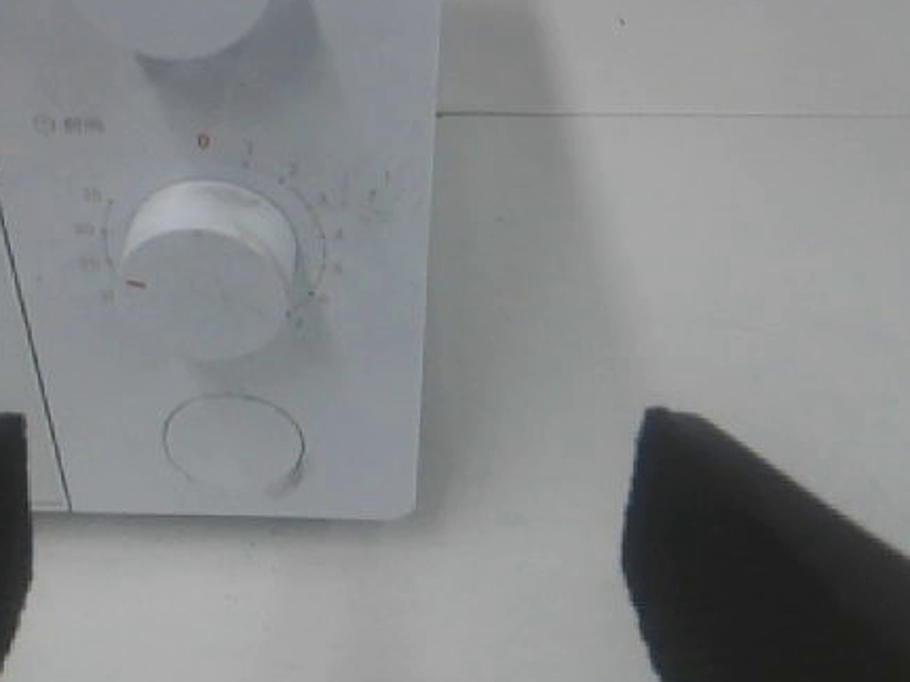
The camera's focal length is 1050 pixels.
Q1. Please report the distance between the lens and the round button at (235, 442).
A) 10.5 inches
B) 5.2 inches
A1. A

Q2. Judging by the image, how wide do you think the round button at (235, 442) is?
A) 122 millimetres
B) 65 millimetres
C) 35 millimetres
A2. C

